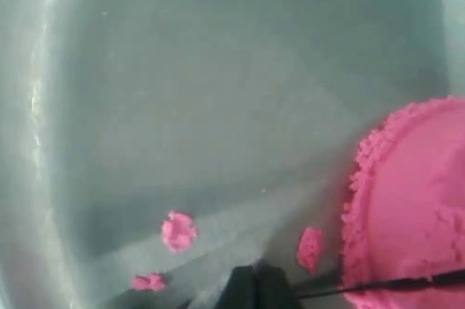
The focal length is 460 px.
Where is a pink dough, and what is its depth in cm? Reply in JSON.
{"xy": [310, 248], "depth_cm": 12.1}
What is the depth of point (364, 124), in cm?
12.7
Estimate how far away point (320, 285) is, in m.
0.121
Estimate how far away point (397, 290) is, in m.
0.105
